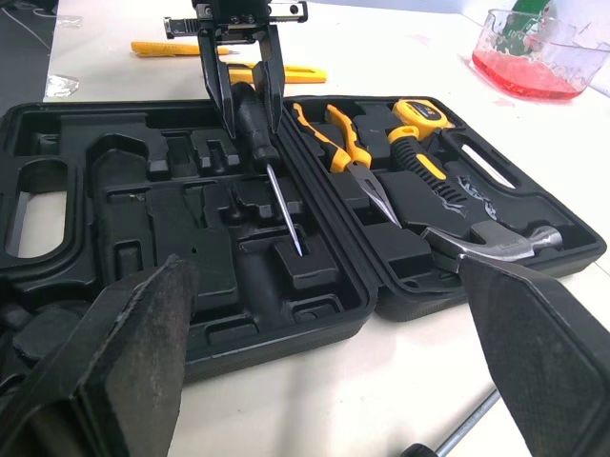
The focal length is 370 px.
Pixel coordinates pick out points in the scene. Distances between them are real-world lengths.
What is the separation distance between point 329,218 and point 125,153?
16.2cm

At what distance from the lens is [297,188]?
259 millimetres

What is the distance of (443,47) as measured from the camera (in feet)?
2.132

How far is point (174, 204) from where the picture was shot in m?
0.232

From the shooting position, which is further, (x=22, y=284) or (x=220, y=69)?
(x=220, y=69)

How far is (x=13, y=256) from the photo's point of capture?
0.180 m

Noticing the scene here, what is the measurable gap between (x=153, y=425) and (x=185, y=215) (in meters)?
0.170

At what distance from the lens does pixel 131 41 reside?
1.483ft

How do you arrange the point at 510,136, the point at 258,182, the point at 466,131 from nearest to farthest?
the point at 258,182
the point at 466,131
the point at 510,136

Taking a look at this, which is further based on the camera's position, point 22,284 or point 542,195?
point 542,195

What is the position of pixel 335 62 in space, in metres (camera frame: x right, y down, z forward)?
(0.041, -0.228, 0.514)

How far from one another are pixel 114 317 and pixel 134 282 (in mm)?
12

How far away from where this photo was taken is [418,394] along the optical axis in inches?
7.57

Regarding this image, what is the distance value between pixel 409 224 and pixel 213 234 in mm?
127

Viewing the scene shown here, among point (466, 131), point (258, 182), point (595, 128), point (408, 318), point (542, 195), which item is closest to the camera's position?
point (408, 318)

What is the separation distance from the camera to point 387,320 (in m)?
0.222

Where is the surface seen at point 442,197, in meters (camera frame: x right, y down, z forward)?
(0.101, -0.023, 0.277)

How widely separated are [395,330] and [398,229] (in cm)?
6.4

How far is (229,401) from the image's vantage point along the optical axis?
0.175 meters

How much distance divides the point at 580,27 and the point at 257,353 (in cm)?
78.9

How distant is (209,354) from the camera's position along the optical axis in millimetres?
164

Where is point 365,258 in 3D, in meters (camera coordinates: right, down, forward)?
(0.035, 0.017, 0.220)

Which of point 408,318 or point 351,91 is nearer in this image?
point 408,318
